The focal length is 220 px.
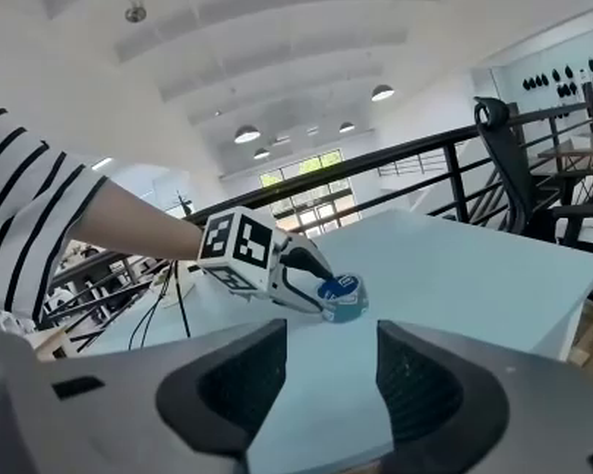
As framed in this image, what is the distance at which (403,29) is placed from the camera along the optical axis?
323.5cm

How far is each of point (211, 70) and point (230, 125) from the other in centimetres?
188.3

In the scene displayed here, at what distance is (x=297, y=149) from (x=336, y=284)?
20.513ft

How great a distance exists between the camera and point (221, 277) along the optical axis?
0.28 meters

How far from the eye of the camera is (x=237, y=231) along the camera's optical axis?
0.26m

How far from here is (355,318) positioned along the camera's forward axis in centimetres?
37.2

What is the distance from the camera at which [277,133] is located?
5752 millimetres

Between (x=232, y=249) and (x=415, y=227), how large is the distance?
611 millimetres

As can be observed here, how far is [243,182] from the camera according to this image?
630.3 centimetres

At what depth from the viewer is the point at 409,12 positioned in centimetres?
270.6

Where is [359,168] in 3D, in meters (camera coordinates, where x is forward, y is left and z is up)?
(1.004, -0.302, 0.328)

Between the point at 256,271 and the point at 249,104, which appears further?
the point at 249,104

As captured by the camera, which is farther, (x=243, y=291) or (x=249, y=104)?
(x=249, y=104)

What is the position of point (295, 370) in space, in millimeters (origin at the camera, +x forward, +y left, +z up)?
(313, 6, -200)

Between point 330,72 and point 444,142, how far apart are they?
4.87 meters

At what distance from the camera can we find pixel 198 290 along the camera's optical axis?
0.81 metres

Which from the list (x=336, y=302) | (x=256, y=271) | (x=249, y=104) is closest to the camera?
(x=256, y=271)
